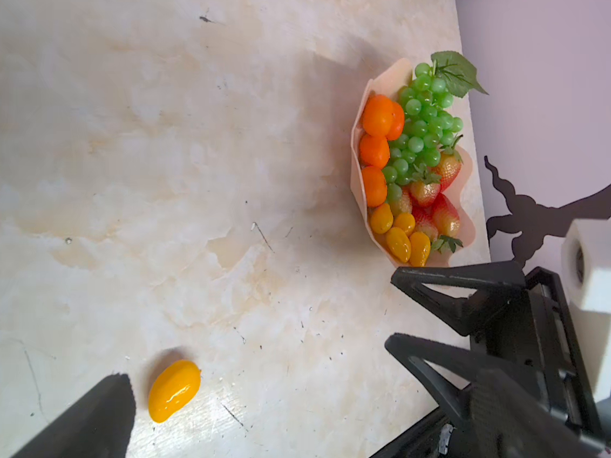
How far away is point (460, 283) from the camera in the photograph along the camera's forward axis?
241 mm

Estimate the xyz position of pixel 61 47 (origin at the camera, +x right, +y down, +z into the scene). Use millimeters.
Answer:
(-164, -114, 228)

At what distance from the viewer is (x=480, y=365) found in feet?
0.674

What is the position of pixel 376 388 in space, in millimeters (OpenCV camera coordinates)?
(79, 165, 428)

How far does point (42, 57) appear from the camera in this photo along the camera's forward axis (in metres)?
0.222

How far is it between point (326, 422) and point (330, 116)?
0.299 metres

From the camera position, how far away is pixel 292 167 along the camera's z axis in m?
0.365

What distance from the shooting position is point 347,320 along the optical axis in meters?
0.405

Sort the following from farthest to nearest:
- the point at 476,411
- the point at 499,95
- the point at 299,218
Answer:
the point at 499,95
the point at 299,218
the point at 476,411

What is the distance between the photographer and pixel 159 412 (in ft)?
0.813

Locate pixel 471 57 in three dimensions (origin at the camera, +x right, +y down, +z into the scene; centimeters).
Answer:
(35.8, -34.8, 76.0)

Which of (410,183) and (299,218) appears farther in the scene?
(410,183)

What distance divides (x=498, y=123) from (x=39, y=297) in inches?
31.39

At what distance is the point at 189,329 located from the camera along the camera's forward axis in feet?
0.920

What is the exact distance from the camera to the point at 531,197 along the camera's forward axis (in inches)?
27.83

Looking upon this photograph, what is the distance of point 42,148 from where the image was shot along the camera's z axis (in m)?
0.220

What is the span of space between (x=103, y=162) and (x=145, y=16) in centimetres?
11.7

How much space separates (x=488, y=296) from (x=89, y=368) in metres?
0.262

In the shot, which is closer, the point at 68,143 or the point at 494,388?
the point at 494,388

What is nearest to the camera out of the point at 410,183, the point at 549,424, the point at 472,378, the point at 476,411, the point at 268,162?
the point at 549,424

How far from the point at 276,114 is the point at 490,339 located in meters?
0.256

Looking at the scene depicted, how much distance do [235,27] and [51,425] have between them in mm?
332

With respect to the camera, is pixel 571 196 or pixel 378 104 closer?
pixel 378 104
